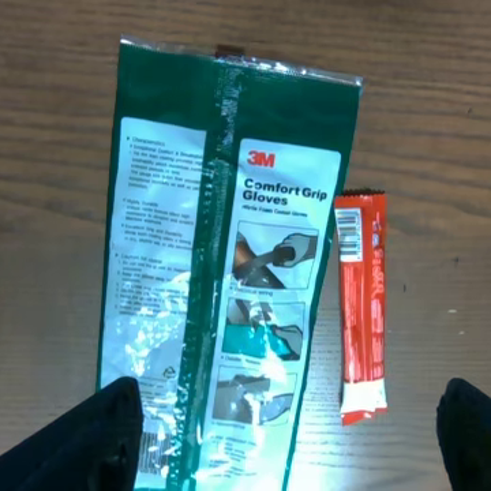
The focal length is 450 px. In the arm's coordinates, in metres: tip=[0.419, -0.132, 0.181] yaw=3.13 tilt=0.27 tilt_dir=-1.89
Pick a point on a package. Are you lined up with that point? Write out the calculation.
Package: pixel (216, 259)
Spot straight below the gripper: (260, 244)
Gap right in the image ≈ -0.026 m
Gap up in the image ≈ -0.009 m
Image right, in the arm's axes = (cos(yaw), sin(yaw)) = (cos(3.13), sin(3.13)) = (-1.000, 0.012)
Image up, in the arm's axes = (-sin(yaw), cos(yaw)) = (-0.012, -1.000)
Move = gap right × image right + gap up × image up = -0.026 × (-1.000, 0.012) + (-0.009) × (-0.012, -1.000) = (0.026, 0.009) m
Goal = tip + move = (0.419, -0.132) + (0.026, 0.009) = (0.445, -0.123) m
Distance to move = √(0.026² + 0.009²) = 0.028 m
Lined up (within 0.02 m)? 0.028 ≥ 0.02, so no
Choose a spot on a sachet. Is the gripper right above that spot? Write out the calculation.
Sachet: pixel (362, 300)
Spot straight below the gripper: (260, 244)
Gap right in the image ≈ 0.065 m
Gap up in the image ≈ -0.038 m
Image right, in the arm's axes = (cos(yaw), sin(yaw)) = (cos(3.13), sin(3.13)) = (-1.000, 0.012)
Image up, in the arm's axes = (-sin(yaw), cos(yaw)) = (-0.012, -1.000)
Move = gap right × image right + gap up × image up = 0.065 × (-1.000, 0.012) + (-0.038) × (-0.012, -1.000) = (-0.065, 0.039) m
Goal = tip + move = (0.419, -0.132) + (-0.065, 0.039) = (0.354, -0.093) m
Distance to move = √((-0.065)² + 0.039²) = 0.076 m
Lined up (within 0.02 m)? 0.076 ≥ 0.02, so no
